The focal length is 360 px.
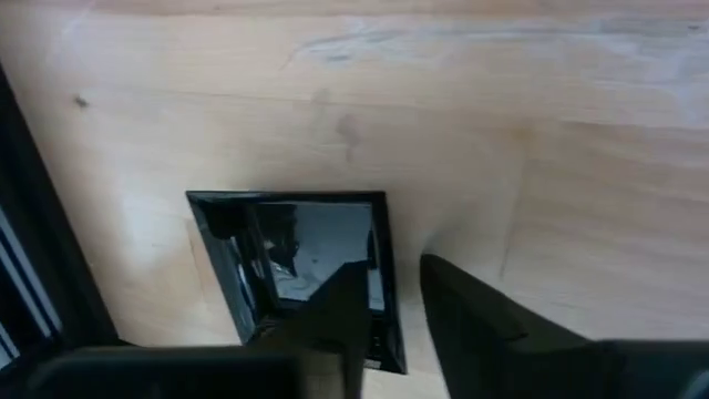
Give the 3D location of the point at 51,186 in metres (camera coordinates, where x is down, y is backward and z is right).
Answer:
(-0.008, -0.162, -0.140)

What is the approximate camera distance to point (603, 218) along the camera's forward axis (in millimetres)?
91

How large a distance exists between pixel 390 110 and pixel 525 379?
7.1cm

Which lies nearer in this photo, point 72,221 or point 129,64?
point 129,64

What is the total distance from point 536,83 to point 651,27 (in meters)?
0.022

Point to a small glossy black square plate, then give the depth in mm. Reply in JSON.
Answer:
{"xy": [294, 262], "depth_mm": 124}

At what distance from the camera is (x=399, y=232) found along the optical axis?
0.361 ft

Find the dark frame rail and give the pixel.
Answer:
[33, 266]

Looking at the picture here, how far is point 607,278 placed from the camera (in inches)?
3.82

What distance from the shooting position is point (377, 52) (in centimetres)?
9.3

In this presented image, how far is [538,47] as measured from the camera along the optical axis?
8.0cm

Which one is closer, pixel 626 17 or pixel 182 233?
pixel 626 17

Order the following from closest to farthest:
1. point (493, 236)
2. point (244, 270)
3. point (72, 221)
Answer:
point (493, 236), point (244, 270), point (72, 221)

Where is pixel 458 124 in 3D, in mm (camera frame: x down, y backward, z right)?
(-21, -94, 26)

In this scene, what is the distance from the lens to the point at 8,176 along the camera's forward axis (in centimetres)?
15.0

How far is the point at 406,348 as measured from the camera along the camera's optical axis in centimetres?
12.7

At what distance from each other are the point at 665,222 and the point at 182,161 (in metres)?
0.149

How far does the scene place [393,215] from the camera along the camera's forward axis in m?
0.108

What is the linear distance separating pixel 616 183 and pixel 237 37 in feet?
0.359
